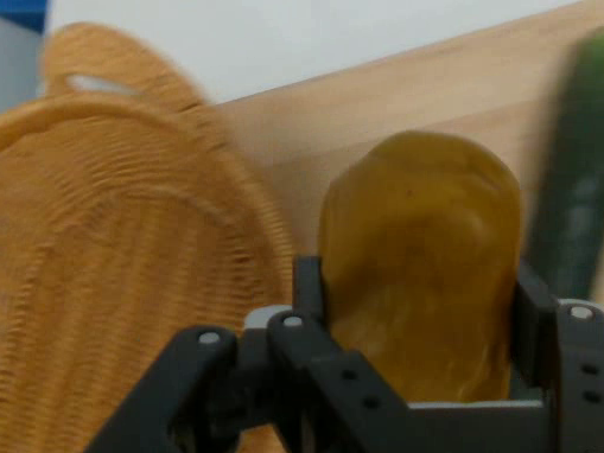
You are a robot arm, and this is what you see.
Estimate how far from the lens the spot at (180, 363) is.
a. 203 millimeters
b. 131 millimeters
b
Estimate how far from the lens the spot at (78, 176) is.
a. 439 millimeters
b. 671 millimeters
a
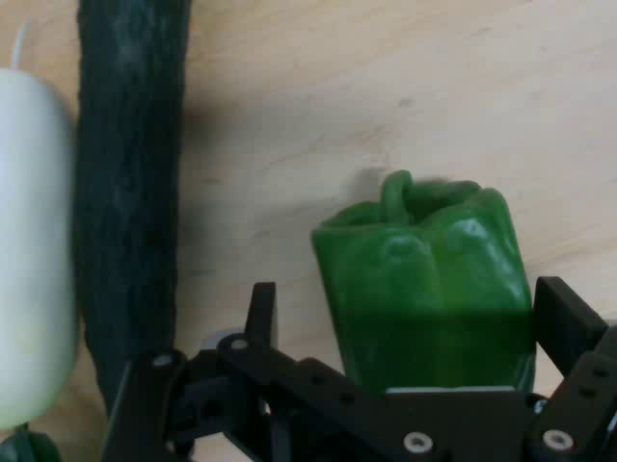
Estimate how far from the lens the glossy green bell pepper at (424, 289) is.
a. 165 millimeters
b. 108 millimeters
a
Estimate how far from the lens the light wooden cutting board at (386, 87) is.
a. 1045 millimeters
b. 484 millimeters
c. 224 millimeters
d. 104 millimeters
c
